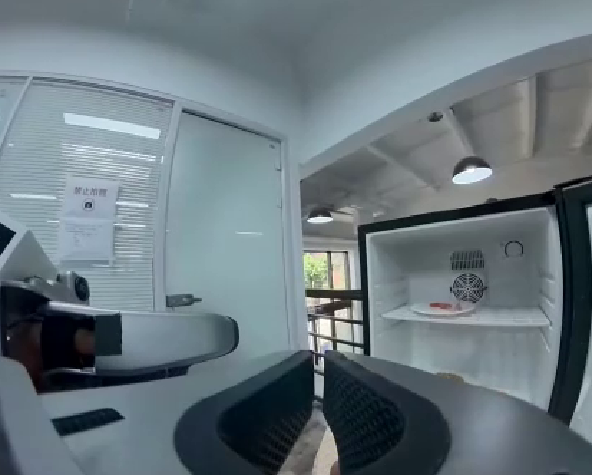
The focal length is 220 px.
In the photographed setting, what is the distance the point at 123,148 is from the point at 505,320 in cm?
186.9

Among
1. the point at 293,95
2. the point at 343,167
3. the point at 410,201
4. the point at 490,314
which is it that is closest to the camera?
the point at 490,314

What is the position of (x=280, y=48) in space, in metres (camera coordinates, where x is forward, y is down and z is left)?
(2.142, -2.265, 0.235)

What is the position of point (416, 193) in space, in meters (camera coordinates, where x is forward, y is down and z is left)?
(4.746, -1.111, -2.912)

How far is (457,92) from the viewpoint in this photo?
3.202ft

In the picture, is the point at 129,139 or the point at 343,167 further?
the point at 343,167

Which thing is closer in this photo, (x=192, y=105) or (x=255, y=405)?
(x=255, y=405)

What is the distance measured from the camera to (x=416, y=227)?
394 mm

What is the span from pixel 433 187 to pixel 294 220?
4.349 m

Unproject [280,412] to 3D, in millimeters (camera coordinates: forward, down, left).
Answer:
(75, 72, 8)

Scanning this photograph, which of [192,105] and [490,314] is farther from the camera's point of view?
[192,105]

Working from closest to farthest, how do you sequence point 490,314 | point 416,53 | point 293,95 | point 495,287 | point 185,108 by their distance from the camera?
point 490,314 → point 495,287 → point 416,53 → point 185,108 → point 293,95

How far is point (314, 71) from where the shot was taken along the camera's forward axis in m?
2.048

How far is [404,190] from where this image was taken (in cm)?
473.6

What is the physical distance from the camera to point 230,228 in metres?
1.539

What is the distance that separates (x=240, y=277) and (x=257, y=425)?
59.99 inches

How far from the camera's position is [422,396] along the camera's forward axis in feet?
0.182

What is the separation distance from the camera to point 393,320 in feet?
1.679

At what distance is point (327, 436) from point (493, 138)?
4.860 m

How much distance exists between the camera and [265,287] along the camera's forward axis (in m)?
1.628

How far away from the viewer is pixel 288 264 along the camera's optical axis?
1753 mm

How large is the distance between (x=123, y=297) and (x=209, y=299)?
0.524m

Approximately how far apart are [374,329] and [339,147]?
160.9 centimetres
